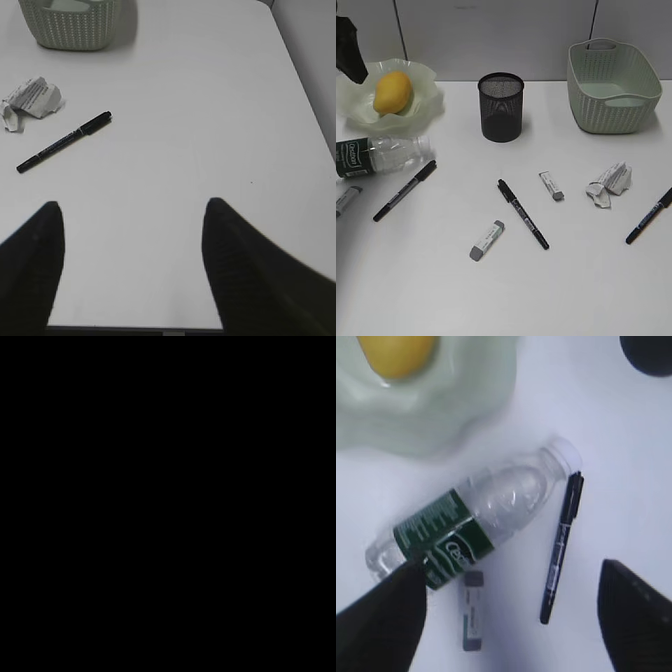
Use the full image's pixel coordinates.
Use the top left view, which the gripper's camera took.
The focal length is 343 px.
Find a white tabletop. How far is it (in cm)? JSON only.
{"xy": [208, 126], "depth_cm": 45.9}
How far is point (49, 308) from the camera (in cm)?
10.2
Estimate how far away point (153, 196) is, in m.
0.388
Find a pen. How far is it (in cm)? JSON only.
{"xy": [64, 142], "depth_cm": 42.2}
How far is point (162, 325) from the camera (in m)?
0.309
